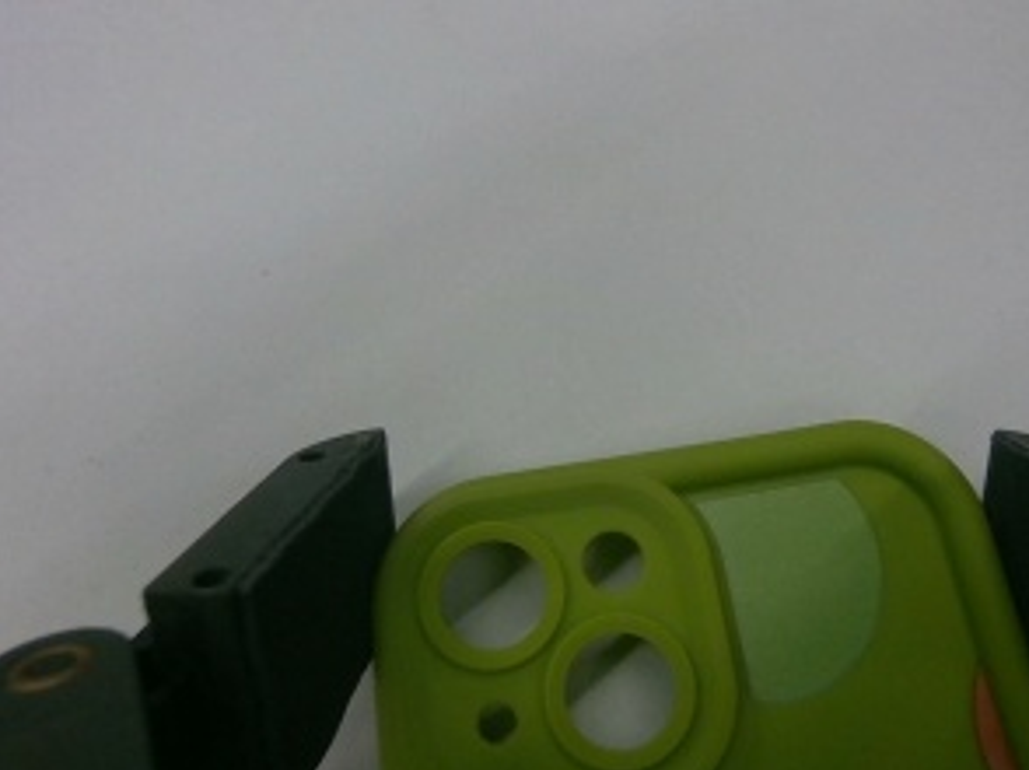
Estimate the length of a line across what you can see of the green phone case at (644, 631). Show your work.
True size ~ 6.9 cm
Edges: (376, 631), (1016, 631)
Size in the image = 1016 - 376 = 640 px
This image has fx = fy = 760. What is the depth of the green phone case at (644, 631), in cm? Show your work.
Distance from the camera = focal length * true size / size in the image = 760 * 6.9 / 640 = 8.2 cm
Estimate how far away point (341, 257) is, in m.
0.12
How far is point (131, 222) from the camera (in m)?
0.13
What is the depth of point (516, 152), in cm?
13.3
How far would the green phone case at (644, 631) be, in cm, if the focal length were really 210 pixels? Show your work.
Distance from the camera = focal length * true size / size in the image = 210 * 6.9 / 640 = 2.3 cm
